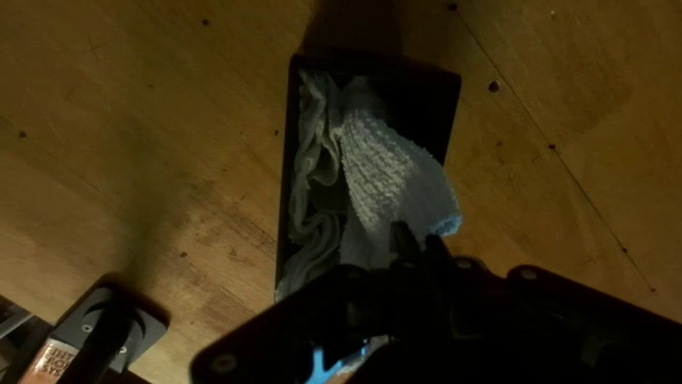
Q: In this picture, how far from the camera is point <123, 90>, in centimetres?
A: Around 29 cm.
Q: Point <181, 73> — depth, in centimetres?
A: Roughly 29 cm.
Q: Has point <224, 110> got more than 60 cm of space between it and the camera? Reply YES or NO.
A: NO
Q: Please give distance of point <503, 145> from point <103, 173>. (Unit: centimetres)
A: Roughly 33 cm.
